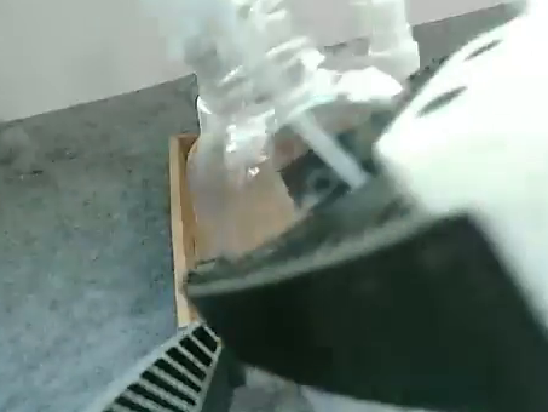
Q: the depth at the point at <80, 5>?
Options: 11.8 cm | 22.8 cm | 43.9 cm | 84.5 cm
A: 43.9 cm
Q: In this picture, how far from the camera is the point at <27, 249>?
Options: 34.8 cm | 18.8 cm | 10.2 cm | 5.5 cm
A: 34.8 cm
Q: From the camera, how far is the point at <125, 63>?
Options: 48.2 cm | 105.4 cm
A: 48.2 cm
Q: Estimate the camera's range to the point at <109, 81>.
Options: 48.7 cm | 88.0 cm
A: 48.7 cm
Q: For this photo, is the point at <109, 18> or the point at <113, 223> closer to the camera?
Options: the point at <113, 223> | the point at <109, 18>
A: the point at <113, 223>
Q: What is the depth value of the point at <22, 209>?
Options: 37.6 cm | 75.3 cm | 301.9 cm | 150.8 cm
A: 37.6 cm
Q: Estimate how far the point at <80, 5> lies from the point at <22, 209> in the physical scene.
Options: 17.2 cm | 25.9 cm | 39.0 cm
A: 17.2 cm
